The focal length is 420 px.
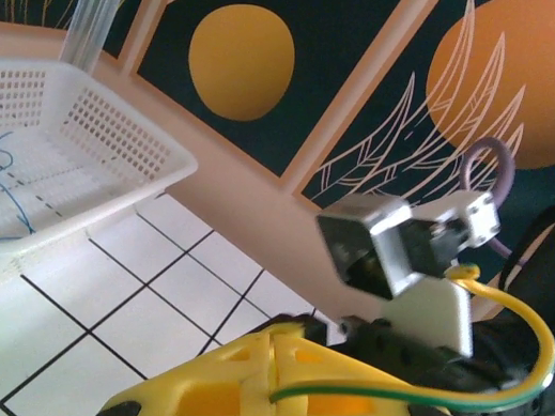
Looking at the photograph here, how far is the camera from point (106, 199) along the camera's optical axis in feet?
1.873

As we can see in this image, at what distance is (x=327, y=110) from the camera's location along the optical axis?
0.640 metres

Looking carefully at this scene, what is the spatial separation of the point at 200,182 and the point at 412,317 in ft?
1.862

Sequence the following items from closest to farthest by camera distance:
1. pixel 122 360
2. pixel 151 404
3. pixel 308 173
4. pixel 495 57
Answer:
pixel 151 404 → pixel 122 360 → pixel 495 57 → pixel 308 173

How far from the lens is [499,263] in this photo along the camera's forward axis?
62.6cm

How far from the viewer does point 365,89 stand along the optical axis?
615mm

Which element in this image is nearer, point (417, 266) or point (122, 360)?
point (417, 266)

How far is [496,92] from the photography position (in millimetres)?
567

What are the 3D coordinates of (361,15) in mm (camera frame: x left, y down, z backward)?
(-117, -267, -586)

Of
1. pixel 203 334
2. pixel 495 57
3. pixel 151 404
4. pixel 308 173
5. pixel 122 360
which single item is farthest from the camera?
pixel 308 173

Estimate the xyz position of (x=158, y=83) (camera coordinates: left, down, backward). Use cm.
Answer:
(20.2, -21.1, -70.8)

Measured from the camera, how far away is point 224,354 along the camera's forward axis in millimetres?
81

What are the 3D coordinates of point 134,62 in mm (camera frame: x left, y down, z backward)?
(245, -249, -709)

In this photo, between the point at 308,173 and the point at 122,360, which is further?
the point at 308,173

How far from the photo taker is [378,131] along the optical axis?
627mm

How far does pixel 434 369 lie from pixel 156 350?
33.4 centimetres

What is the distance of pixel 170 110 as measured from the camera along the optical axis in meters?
0.709

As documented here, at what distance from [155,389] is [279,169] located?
0.630 meters

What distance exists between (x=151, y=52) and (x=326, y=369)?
0.719 m

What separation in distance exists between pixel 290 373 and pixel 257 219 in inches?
25.37

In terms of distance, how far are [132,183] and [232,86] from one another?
22.2 centimetres

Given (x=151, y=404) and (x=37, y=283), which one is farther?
(x=37, y=283)

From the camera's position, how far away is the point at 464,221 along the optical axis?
17.1 centimetres
